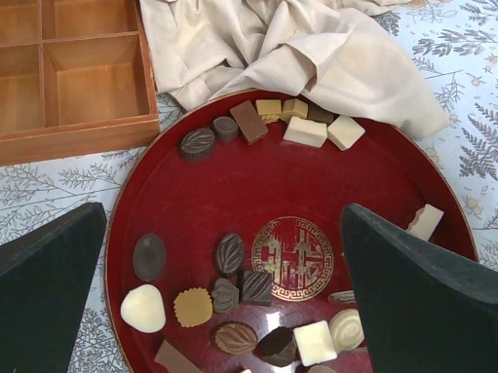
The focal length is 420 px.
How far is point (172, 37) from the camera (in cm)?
38.0
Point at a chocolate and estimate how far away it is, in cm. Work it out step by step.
Location: (148, 254)
Endpoints: (149, 234), (149, 280)
Apparent span = 280 - 234 = 46 px
Physical span ~ 3.5 cm
Distance from the camera = focal length * physical span / apparent span = 420 * 3.5 / 46 = 32.0 cm
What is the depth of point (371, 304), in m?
0.12
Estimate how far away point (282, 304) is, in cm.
33.3
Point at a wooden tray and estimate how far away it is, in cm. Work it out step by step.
Location: (274, 186)
Endpoints: (119, 341), (403, 135)
Apparent span = sqrt((403 - 119)**2 + (341 - 135)**2) = 351 px
Physical span ~ 29.3 cm
Distance from the camera = focal length * physical span / apparent span = 420 * 29.3 / 351 = 35.1 cm
